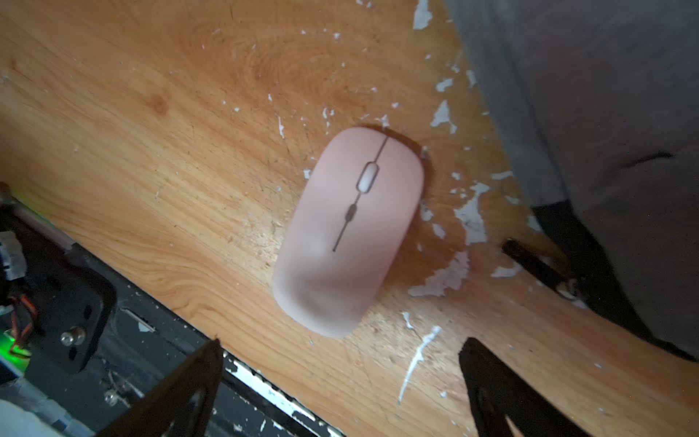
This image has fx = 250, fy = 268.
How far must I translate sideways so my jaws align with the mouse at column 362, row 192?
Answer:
0.8 cm right
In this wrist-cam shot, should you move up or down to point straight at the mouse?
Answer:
up
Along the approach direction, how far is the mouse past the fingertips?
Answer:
roughly 5.0 cm
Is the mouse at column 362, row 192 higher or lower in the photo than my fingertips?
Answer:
higher
